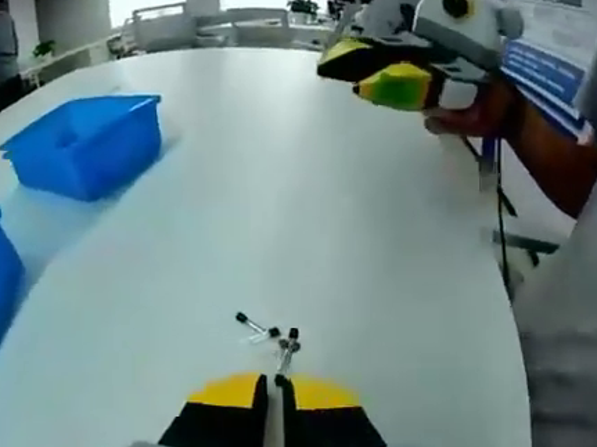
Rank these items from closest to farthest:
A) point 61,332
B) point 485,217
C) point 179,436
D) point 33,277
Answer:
1. point 179,436
2. point 61,332
3. point 33,277
4. point 485,217

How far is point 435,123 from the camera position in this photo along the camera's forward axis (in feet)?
0.719

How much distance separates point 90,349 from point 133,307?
35 millimetres

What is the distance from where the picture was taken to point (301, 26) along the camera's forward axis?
6.183 feet

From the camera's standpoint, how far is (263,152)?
0.267 metres

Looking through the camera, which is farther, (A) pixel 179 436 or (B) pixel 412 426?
(B) pixel 412 426

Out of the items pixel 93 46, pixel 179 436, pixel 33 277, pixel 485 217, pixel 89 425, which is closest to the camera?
pixel 179 436

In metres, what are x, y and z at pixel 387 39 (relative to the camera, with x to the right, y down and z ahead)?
(0.072, -0.142, 0.186)

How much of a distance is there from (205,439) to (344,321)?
0.101 metres

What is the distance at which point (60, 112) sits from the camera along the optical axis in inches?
9.78

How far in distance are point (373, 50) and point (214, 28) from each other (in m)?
2.116

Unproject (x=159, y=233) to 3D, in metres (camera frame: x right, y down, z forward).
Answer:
(-0.092, 0.006, 0.179)

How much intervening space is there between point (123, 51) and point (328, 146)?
4.274m

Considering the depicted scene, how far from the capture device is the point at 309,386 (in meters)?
0.098

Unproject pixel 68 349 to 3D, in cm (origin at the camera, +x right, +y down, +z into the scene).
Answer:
(-12.2, 6.6, 10.9)

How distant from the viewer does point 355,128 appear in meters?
0.334

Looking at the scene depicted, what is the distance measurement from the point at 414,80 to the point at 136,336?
203 millimetres

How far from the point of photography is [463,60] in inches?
7.00

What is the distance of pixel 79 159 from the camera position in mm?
171

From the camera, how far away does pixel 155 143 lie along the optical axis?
0.252m

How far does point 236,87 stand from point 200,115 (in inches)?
5.20

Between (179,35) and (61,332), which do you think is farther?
(179,35)
